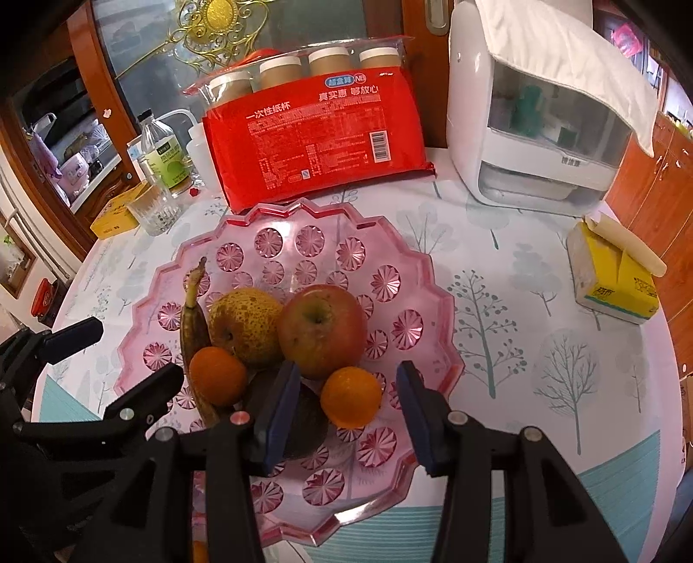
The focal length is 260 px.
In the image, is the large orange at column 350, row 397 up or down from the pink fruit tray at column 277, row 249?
down
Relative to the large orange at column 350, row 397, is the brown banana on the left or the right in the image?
left
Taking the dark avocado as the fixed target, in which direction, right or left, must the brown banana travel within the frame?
right
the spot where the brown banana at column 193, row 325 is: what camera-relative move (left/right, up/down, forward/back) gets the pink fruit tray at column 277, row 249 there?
left: 54 mm, down: 70 mm and back: 65 mm
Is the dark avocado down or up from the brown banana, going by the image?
down
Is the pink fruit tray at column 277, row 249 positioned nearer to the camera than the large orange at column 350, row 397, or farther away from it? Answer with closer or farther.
farther
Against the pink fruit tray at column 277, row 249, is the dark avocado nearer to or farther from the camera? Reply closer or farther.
closer
